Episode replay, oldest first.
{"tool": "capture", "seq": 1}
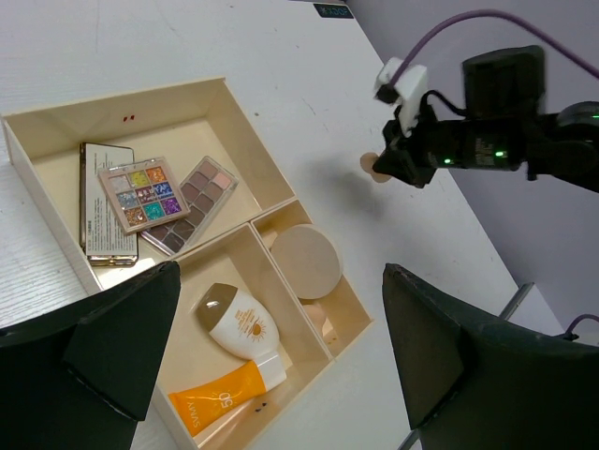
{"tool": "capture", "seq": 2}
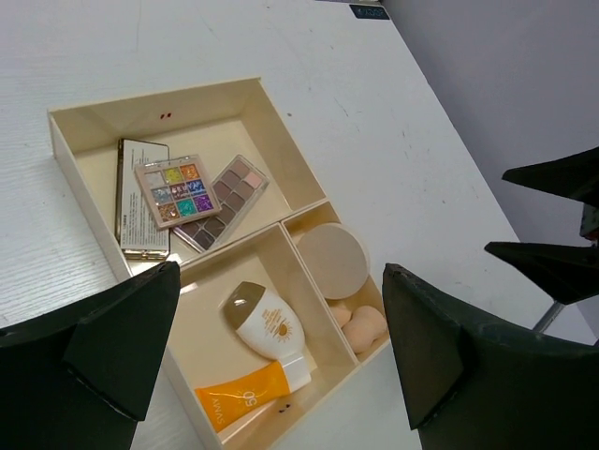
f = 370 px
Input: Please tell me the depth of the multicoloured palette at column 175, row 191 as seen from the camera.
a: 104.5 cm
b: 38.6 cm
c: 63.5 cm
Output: b: 38.6 cm
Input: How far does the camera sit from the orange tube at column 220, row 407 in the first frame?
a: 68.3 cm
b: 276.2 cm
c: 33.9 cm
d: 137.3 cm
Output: c: 33.9 cm
